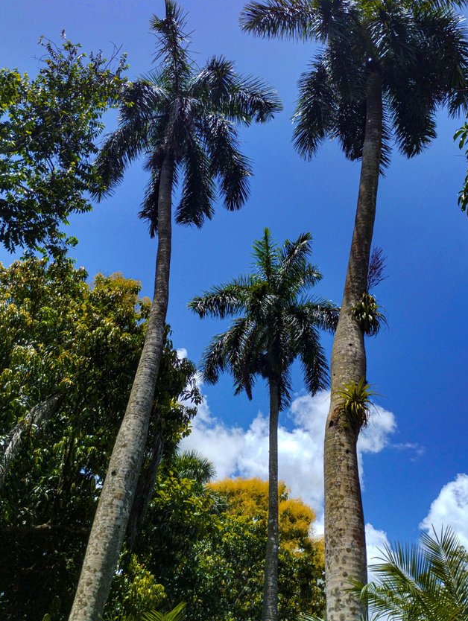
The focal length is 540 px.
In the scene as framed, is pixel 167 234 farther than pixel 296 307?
No

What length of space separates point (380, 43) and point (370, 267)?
477cm

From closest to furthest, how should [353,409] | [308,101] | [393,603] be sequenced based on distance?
[393,603]
[353,409]
[308,101]

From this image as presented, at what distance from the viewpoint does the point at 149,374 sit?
34.8 ft

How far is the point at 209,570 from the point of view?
20.3 metres

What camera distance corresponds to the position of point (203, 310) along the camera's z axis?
21448 mm

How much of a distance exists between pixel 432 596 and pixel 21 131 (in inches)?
360

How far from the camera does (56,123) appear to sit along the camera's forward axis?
993cm

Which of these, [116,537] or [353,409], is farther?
[116,537]

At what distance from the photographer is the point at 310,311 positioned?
2074 centimetres

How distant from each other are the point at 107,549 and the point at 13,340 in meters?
6.24

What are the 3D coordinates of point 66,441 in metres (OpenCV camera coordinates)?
(-3.83, 2.99, 12.47)

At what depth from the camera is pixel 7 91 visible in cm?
942

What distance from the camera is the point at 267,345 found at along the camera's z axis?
66.2 feet

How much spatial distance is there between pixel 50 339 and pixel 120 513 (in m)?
5.98

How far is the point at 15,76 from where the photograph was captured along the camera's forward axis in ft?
31.3

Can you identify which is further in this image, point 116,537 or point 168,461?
point 168,461

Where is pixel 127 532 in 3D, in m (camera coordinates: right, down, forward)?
(-2.25, 4.66, 11.53)

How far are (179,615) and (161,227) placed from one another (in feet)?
29.8

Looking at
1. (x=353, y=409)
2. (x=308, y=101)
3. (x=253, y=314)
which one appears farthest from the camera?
(x=253, y=314)

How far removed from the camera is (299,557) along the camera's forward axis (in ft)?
73.5

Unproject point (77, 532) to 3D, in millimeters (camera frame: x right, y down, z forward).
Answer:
(-3532, 5026, 12399)

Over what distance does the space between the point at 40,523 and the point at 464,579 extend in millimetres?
9932
